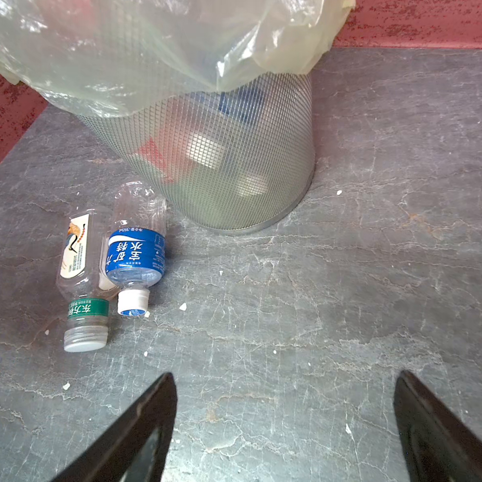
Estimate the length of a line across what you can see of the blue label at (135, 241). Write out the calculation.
Actual size ≈ 4.5 cm
Edge pixels: (135, 266), (136, 226)
Apparent size = √((136 - 135)² + (266 - 226)²) = 40 px
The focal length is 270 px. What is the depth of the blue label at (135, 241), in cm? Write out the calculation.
Distance from the camera = focal length · actual size / apparent size = 270 · 4.5 / 40 = 30.4 cm
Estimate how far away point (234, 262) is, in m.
0.348
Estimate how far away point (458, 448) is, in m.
0.062
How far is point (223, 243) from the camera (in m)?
0.362
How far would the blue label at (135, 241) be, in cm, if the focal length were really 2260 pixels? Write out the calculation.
Distance from the camera = focal length · actual size / apparent size = 2260 · 4.5 / 40 = 254.2 cm
